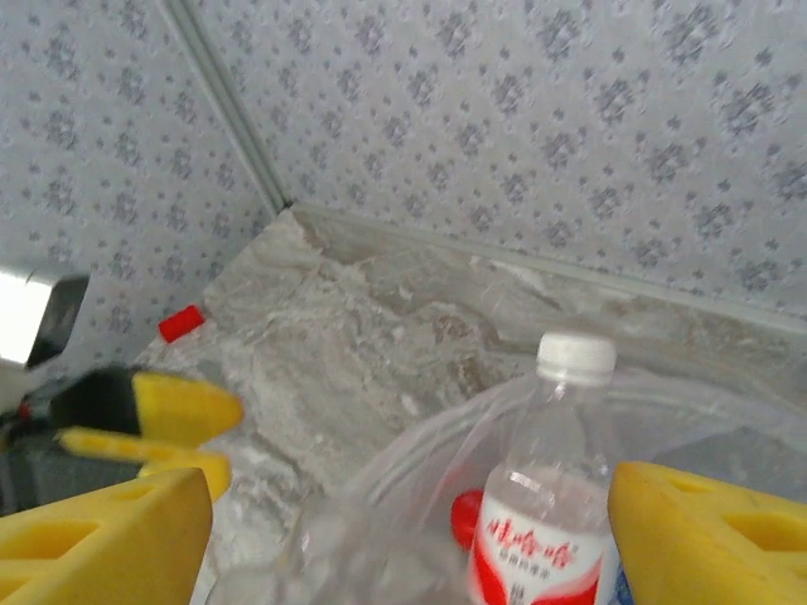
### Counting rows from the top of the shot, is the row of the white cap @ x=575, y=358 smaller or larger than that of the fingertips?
Smaller.

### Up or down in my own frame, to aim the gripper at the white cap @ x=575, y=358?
Down.

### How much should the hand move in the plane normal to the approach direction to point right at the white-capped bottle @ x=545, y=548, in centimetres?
Right: 5.5 centimetres; down: 10.1 centimetres.

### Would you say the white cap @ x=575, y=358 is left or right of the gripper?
Right.

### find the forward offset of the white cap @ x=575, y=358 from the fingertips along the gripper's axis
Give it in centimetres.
Approx. 11.0 centimetres.

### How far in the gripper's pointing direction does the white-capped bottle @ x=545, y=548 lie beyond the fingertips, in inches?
Approx. 2.6 inches.

